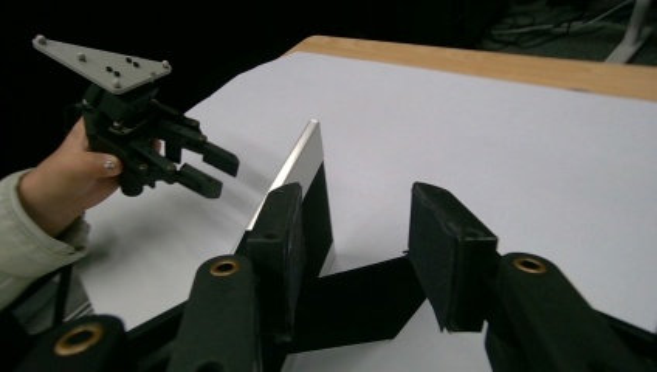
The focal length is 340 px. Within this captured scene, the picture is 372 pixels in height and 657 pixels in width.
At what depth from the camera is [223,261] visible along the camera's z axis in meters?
0.070

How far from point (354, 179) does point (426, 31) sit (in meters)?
1.530

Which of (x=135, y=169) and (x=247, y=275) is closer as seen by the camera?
(x=247, y=275)

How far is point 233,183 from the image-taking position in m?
0.437

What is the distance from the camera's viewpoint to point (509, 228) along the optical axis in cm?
28.1

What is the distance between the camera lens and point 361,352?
248 millimetres

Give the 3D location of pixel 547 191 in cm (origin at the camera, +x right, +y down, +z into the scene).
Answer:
(19.3, 0.5, 29.5)

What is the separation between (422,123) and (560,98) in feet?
0.486

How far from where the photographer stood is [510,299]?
0.060 meters

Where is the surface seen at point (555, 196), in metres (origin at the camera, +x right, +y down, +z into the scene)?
(0.197, 0.009, 0.289)

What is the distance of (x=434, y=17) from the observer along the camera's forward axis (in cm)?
160.6

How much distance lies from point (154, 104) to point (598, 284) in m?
0.405

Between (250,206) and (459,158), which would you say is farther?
(250,206)

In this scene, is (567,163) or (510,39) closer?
(567,163)

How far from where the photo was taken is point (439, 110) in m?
0.413

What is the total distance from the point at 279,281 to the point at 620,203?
1.030 ft

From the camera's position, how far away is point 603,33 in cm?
153.4

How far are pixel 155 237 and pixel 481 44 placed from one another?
188.7 centimetres

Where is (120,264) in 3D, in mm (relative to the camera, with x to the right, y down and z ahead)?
(-246, 93, 397)

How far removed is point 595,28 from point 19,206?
2.133m

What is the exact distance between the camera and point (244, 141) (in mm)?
499

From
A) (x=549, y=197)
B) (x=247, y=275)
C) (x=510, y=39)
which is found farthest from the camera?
(x=510, y=39)

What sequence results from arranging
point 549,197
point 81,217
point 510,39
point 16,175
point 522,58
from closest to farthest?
point 549,197
point 16,175
point 81,217
point 522,58
point 510,39
